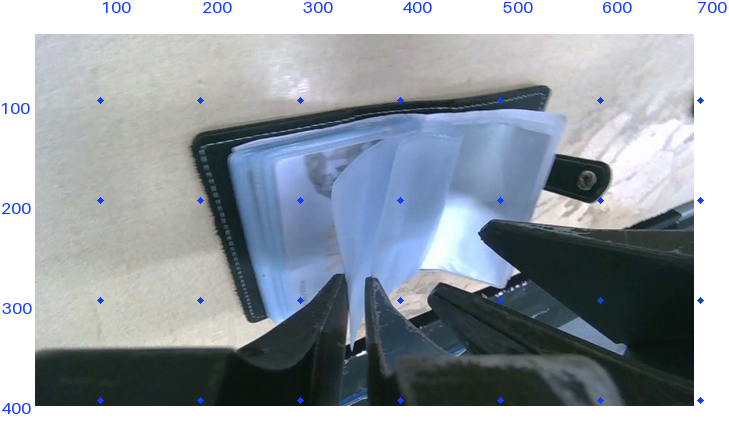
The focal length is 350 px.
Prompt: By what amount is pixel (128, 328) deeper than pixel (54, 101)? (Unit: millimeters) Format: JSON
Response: {"value_mm": 58}

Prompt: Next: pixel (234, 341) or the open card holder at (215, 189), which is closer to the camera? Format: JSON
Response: {"value": "open card holder at (215, 189)"}

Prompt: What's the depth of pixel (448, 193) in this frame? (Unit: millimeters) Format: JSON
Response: {"value_mm": 175}

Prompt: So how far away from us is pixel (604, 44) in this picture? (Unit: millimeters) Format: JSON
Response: {"value_mm": 169}

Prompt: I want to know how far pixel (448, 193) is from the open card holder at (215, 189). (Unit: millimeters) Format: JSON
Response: {"value_mm": 107}

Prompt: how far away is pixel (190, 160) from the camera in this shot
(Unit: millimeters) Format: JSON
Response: {"value_mm": 122}

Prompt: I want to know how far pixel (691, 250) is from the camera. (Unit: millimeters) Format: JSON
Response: {"value_mm": 104}

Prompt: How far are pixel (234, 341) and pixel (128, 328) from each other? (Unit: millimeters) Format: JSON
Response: {"value_mm": 52}

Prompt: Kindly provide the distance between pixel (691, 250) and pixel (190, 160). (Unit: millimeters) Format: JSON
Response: {"value_mm": 165}

